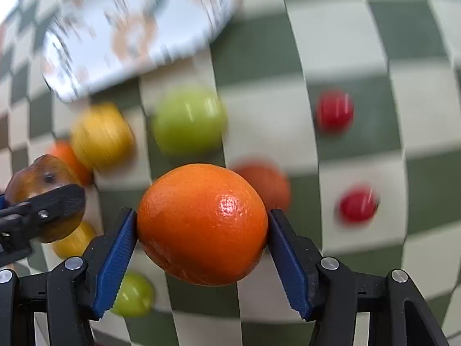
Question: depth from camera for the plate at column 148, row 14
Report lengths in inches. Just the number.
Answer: 9.8

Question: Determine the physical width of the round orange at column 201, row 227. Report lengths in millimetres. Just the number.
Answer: 57

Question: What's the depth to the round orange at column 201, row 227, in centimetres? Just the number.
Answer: 9.6

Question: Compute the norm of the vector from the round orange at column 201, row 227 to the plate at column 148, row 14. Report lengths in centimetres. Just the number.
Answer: 24.2

